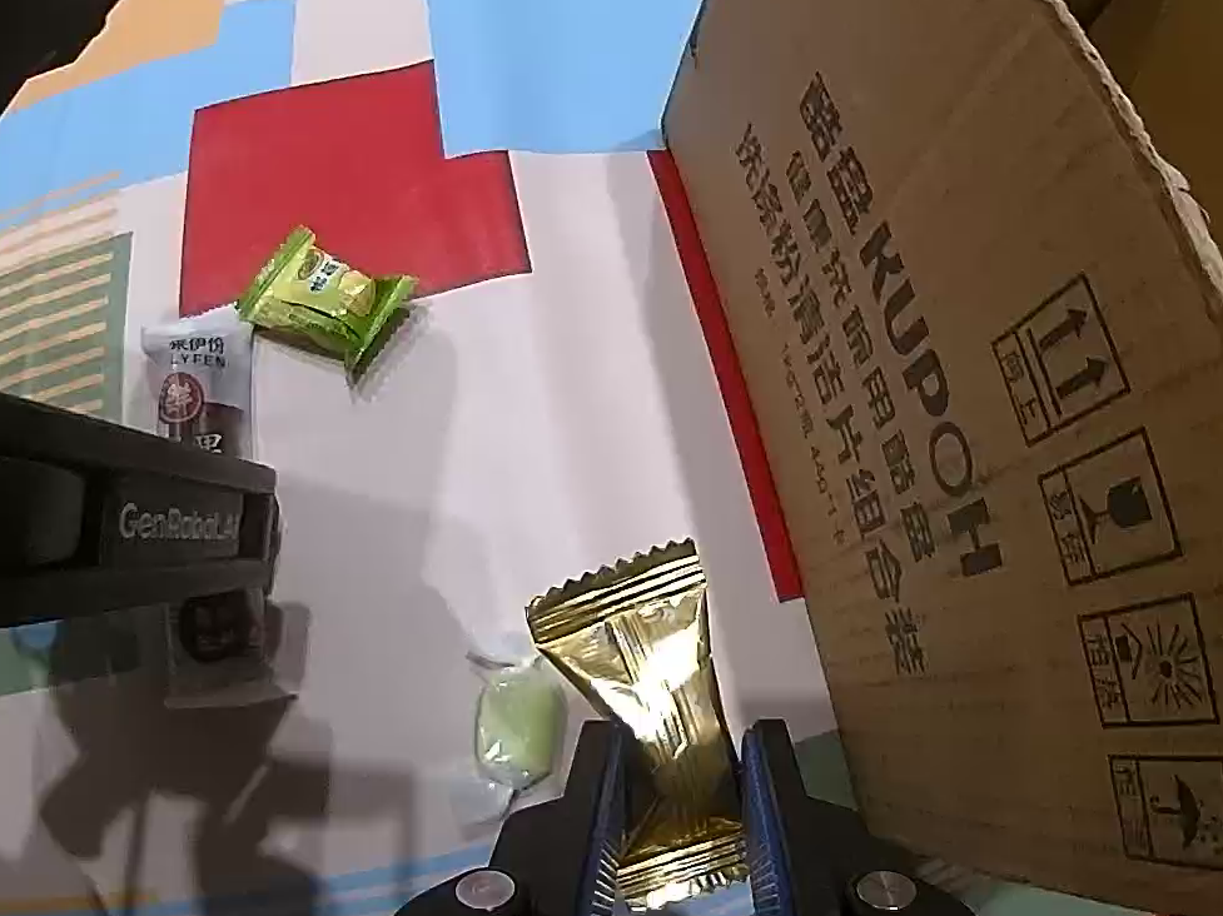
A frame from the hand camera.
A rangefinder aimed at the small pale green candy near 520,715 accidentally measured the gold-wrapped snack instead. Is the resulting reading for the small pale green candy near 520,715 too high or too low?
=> too low
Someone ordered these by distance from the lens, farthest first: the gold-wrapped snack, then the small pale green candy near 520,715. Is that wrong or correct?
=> wrong
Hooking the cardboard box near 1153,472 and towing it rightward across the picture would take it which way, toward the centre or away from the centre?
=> away from the centre
